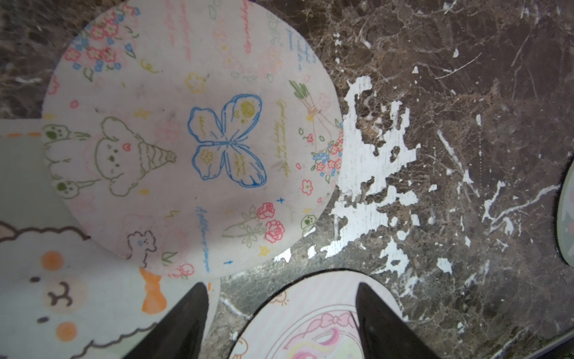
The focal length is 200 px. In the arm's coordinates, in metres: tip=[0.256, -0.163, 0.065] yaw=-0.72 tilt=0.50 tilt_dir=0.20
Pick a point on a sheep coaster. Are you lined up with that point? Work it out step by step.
Sheep coaster: at (62, 296)
Going straight down, the gripper lands at: (259, 247)
Offset right in the image: about -0.114 m
Offset up in the image: about -0.013 m
Image right, in the arm's axes = (cos(yaw), sin(yaw)) = (cos(-0.72), sin(-0.72)) = (0.752, -0.659)
Image up, in the arm's axes = (-sin(yaw), cos(yaw)) = (0.659, 0.752)
Move = offset right * image right + offset up * image up = -0.114 * (0.752, -0.659) + (-0.013) * (0.659, 0.752) = (-0.094, 0.065) m
New position = tip + move = (0.256, -0.163) + (-0.094, 0.065) = (0.162, -0.098) m
Distance to move = sqrt((-0.094)^2 + 0.065^2) = 0.114 m
Lined up (within 0.02 m)? 0.114 >= 0.02, so no
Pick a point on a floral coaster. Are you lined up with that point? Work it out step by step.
Floral coaster: at (192, 139)
Going straight down, the gripper lands at: (259, 247)
Offset right in the image: about -0.041 m
Offset up in the image: about 0.071 m
Image right, in the arm's axes = (cos(yaw), sin(yaw)) = (cos(-0.72), sin(-0.72)) = (0.752, -0.659)
Image up, in the arm's axes = (-sin(yaw), cos(yaw)) = (0.659, 0.752)
Move = offset right * image right + offset up * image up = -0.041 * (0.752, -0.659) + 0.071 * (0.659, 0.752) = (0.016, 0.080) m
New position = tip + move = (0.256, -0.163) + (0.016, 0.080) = (0.272, -0.083) m
Distance to move = sqrt(0.016^2 + 0.080^2) = 0.082 m
Lined up (within 0.02 m)? 0.082 >= 0.02, so no
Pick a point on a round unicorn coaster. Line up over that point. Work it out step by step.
Round unicorn coaster: at (310, 326)
Going straight down, the gripper lands at: (259, 247)
Offset right in the image: about 0.043 m
Offset up in the image: about -0.070 m
Image right, in the arm's axes = (cos(yaw), sin(yaw)) = (cos(-0.72), sin(-0.72)) = (0.752, -0.659)
Image up, in the arm's axes = (-sin(yaw), cos(yaw)) = (0.659, 0.752)
Move = offset right * image right + offset up * image up = 0.043 * (0.752, -0.659) + (-0.070) * (0.659, 0.752) = (-0.014, -0.081) m
New position = tip + move = (0.256, -0.163) + (-0.014, -0.081) = (0.242, -0.244) m
Distance to move = sqrt((-0.014)^2 + (-0.081)^2) = 0.082 m
Lined up already (within 0.02 m)? 0.082 >= 0.02, so no
